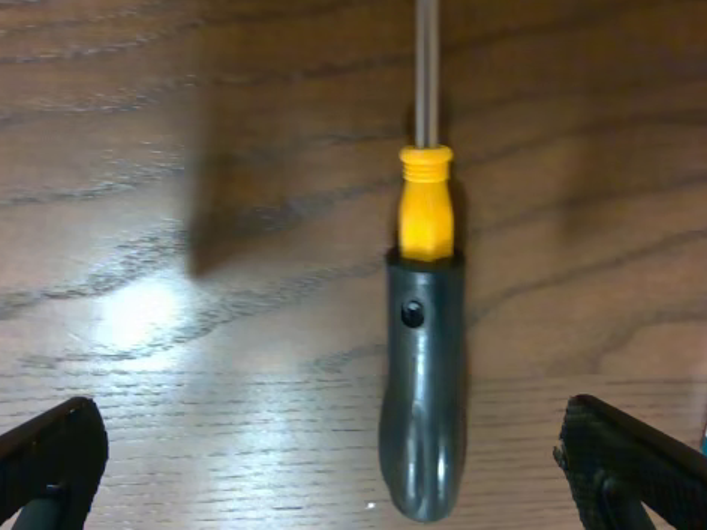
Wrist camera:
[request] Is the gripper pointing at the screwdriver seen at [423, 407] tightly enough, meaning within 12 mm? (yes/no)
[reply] No.
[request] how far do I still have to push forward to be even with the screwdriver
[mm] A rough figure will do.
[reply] 18 mm.
